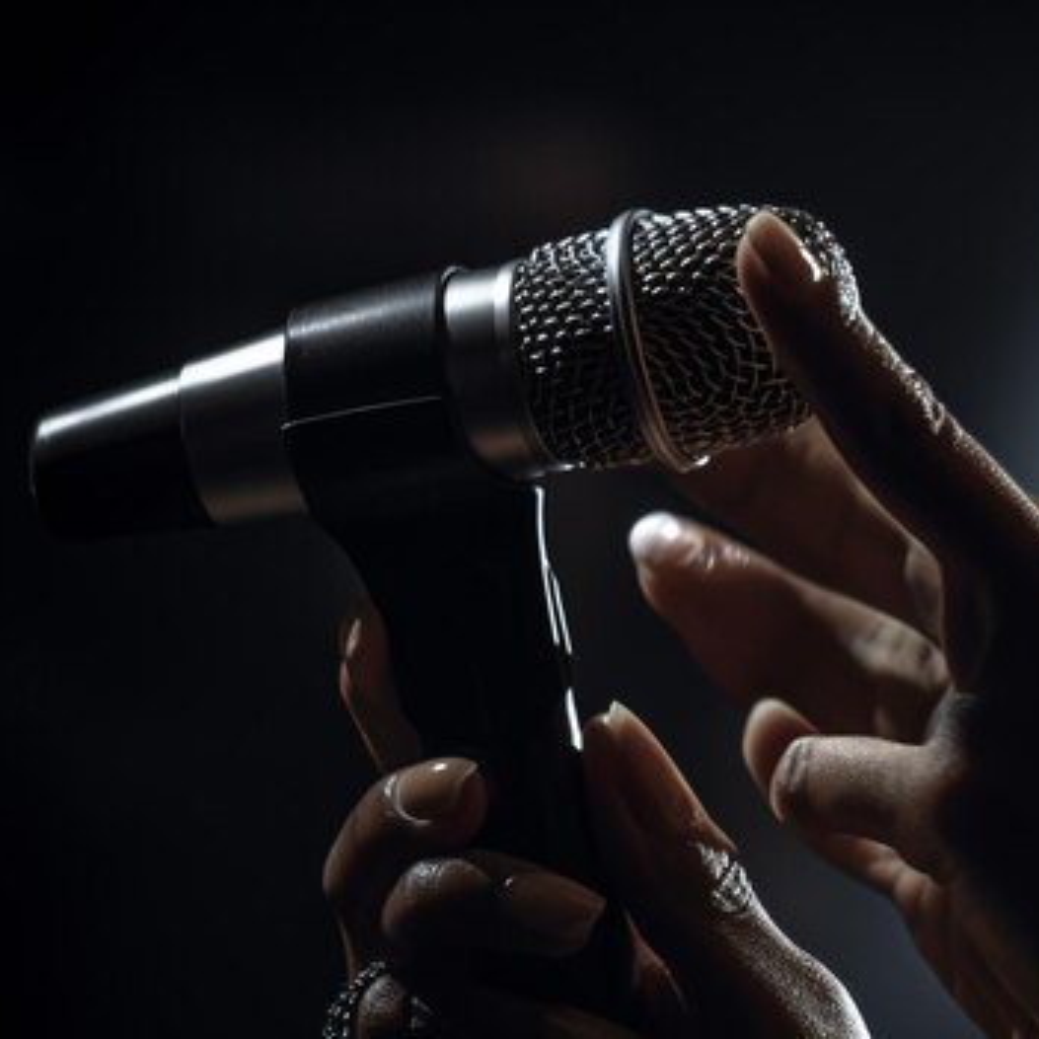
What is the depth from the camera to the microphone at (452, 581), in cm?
66.6
